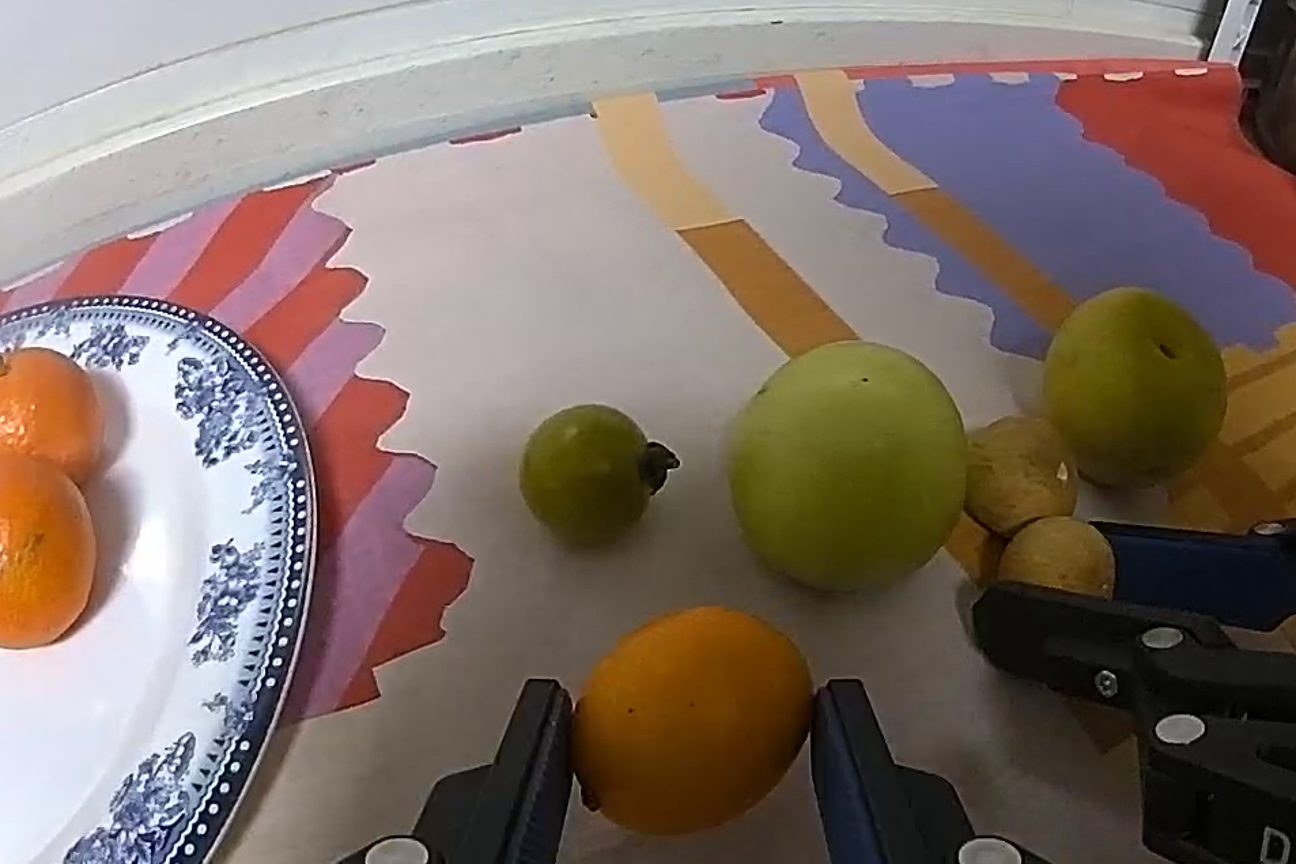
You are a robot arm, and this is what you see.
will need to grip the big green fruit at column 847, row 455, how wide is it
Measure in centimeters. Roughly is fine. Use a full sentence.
The real-world width of the big green fruit at column 847, row 455 is close to 5 cm.
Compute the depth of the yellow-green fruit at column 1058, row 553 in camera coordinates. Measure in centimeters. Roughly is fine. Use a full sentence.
The camera is separated from the yellow-green fruit at column 1058, row 553 by 15 cm.
